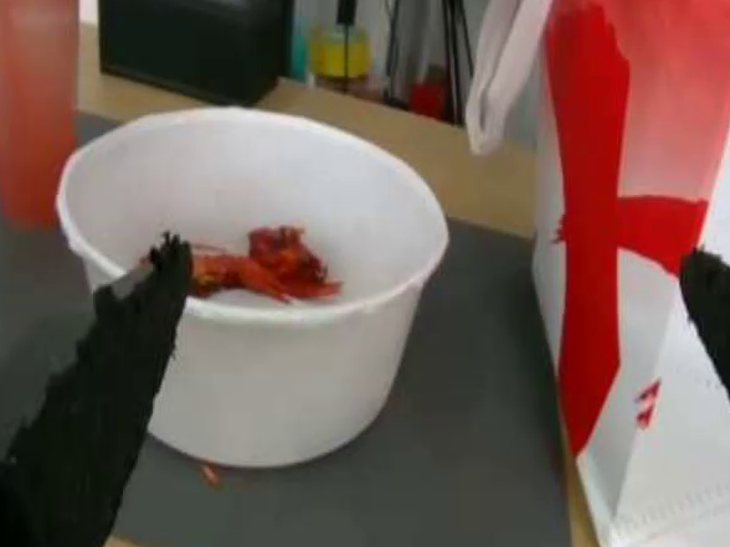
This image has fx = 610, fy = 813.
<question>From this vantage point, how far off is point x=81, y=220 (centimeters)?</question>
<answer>Around 36.4 centimeters.</answer>
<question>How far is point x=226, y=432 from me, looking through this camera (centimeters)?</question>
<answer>Roughly 33.0 centimeters from the viewpoint.</answer>
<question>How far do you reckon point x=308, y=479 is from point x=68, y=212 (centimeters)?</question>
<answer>I get 17.2 centimeters.</answer>
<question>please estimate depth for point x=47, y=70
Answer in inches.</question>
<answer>About 17.8 inches from the camera.</answer>
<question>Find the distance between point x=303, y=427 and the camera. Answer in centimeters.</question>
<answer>Roughly 33.8 centimeters from the viewpoint.</answer>
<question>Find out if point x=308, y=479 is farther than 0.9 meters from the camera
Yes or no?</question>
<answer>No.</answer>
